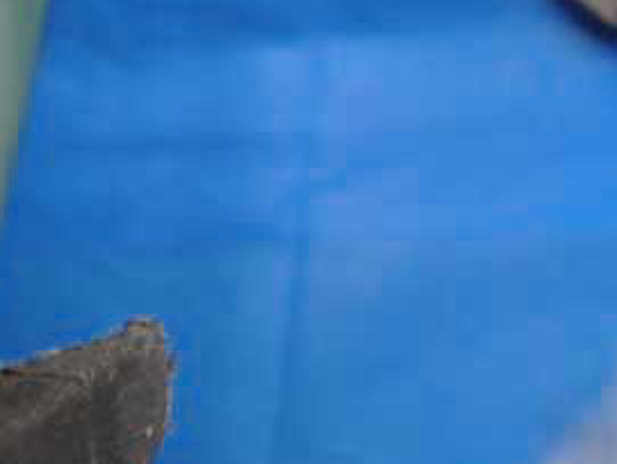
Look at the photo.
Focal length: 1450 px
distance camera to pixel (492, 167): 0.693 m.
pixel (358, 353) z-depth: 0.658 m.
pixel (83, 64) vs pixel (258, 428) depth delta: 0.123 m.
